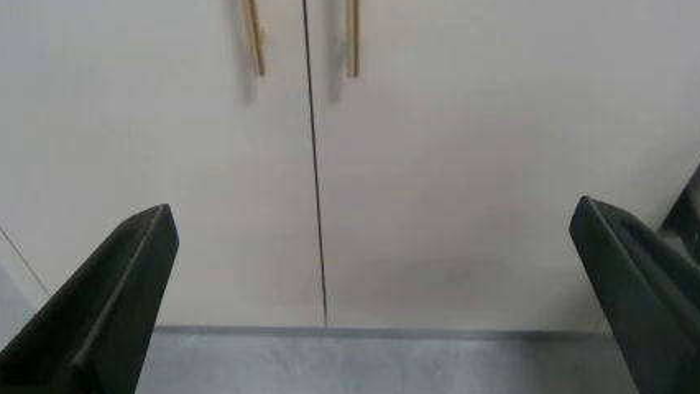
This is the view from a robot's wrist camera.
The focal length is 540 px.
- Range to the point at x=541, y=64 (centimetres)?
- About 48.4 centimetres.
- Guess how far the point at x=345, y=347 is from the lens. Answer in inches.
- That's 33.9 inches.
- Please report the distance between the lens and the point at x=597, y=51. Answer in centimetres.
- Its depth is about 47.6 centimetres.
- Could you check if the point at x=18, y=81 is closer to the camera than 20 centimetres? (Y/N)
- N.
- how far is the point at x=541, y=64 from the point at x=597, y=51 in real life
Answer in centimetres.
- They're about 4.6 centimetres apart.
